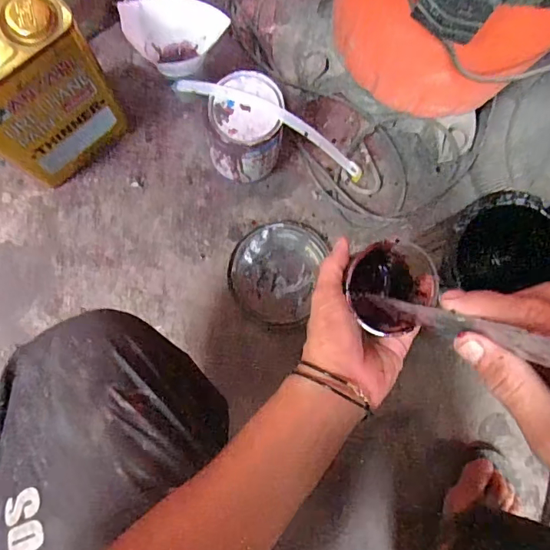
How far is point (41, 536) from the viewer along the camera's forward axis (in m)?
0.318

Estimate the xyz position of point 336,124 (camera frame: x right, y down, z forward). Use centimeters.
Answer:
(9.4, -22.8, 70.1)

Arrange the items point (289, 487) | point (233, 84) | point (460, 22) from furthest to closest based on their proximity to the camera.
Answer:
point (233, 84), point (460, 22), point (289, 487)

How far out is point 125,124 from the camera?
0.673 metres

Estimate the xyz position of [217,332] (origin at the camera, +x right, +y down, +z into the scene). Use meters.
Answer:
(-0.083, 0.083, 0.659)

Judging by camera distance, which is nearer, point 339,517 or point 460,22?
point 460,22

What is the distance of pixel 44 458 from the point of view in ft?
1.084

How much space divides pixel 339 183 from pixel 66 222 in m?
0.401

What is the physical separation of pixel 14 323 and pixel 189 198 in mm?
299

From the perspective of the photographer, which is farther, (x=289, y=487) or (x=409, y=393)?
(x=409, y=393)

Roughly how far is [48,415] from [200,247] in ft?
1.209

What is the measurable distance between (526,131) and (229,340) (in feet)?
1.829

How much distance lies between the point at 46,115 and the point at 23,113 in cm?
3.1

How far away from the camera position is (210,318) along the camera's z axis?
2.176ft

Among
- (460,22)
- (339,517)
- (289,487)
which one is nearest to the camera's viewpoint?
(289,487)

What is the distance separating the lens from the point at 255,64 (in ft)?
2.276

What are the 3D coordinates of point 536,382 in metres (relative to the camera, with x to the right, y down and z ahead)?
(0.134, 0.055, 0.238)

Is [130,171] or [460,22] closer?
[460,22]

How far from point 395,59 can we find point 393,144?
0.504ft

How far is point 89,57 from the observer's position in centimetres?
50.2

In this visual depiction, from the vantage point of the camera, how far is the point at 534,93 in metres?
0.714

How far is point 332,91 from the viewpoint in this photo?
0.682 m

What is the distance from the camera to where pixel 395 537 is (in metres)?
0.639
